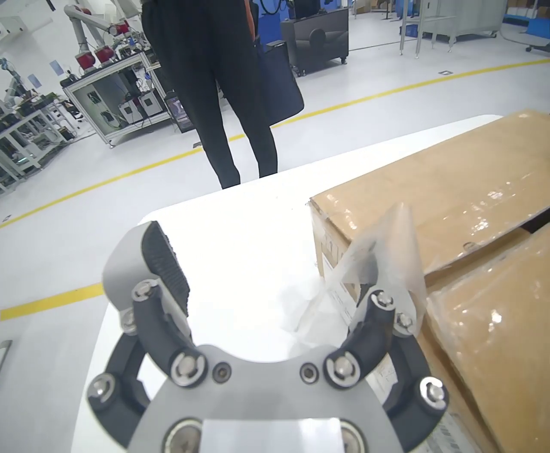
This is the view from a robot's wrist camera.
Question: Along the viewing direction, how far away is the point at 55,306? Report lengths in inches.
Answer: About 46.3 inches.

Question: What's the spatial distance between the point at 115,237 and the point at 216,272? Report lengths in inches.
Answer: About 58.9 inches.

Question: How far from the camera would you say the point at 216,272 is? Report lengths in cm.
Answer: About 37.3 centimetres.

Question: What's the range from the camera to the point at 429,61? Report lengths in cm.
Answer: About 233.0 centimetres.

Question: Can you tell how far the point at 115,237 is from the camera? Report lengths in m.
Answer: About 1.468 metres.

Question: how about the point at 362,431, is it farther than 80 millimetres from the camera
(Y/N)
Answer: N.

